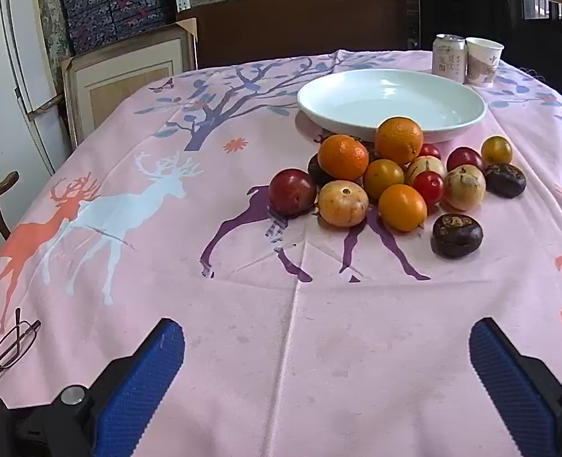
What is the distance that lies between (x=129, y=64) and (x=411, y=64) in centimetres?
111.8

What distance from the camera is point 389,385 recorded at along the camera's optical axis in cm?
17.7

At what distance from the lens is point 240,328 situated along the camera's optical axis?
224 millimetres

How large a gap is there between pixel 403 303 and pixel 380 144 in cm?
15.4

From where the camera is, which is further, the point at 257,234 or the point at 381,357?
the point at 257,234

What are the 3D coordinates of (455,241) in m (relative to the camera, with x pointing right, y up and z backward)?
(0.128, -0.010, -0.235)

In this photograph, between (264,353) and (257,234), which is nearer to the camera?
(264,353)

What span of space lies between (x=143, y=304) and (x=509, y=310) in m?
0.26

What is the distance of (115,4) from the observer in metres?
1.18

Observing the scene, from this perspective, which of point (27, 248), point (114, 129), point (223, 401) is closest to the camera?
point (223, 401)

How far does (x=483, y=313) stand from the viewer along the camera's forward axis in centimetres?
19.8

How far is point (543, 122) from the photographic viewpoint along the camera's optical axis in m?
0.39

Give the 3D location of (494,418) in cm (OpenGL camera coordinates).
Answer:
(11.3, -10.6, -14.3)

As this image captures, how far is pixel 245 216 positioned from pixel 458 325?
0.20 metres

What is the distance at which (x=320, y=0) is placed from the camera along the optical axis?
1.11m

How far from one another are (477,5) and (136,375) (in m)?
1.45

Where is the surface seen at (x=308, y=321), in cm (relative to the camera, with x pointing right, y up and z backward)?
(1.7, -6.1, -22.1)

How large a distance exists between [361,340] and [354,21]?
1284 millimetres

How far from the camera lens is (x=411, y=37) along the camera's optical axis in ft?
3.76

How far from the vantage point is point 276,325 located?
22.2cm

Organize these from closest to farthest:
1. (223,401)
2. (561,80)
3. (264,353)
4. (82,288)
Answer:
(223,401)
(264,353)
(82,288)
(561,80)

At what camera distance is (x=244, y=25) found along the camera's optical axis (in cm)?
117.9
